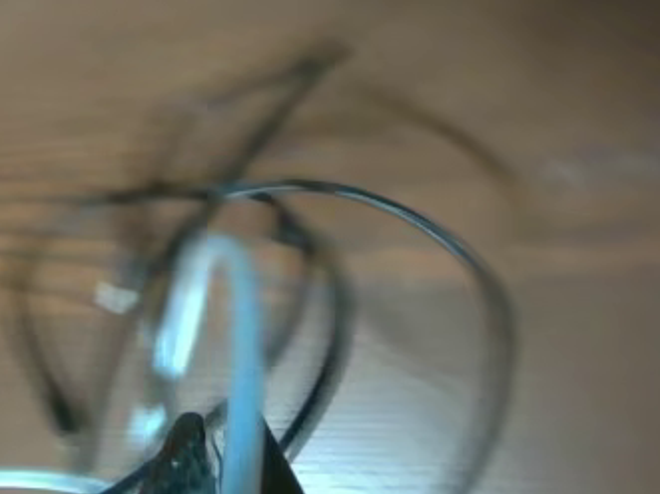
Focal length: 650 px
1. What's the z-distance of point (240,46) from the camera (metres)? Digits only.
0.298
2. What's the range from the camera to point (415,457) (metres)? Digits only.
0.288
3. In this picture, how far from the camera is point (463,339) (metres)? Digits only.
0.285
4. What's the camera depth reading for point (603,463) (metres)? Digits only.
0.279
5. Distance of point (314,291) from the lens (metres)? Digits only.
0.293
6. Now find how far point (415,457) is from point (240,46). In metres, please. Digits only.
0.198
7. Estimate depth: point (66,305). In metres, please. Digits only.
0.309
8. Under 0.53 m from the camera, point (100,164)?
Yes
